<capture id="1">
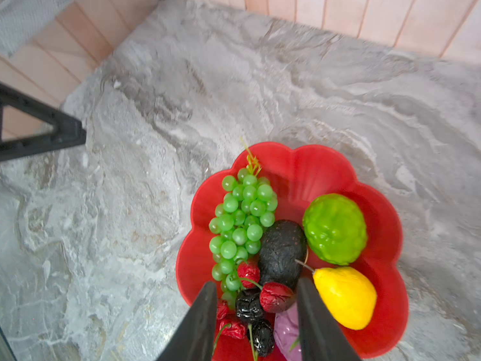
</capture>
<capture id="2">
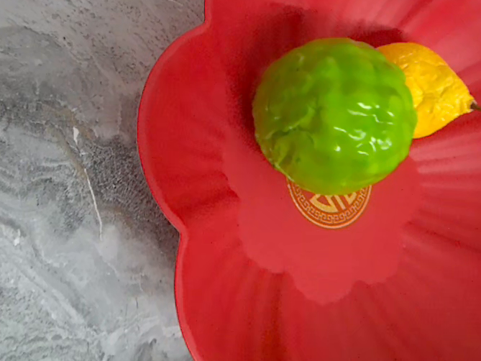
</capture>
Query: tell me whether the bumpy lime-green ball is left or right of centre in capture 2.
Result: right
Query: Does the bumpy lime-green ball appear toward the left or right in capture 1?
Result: right
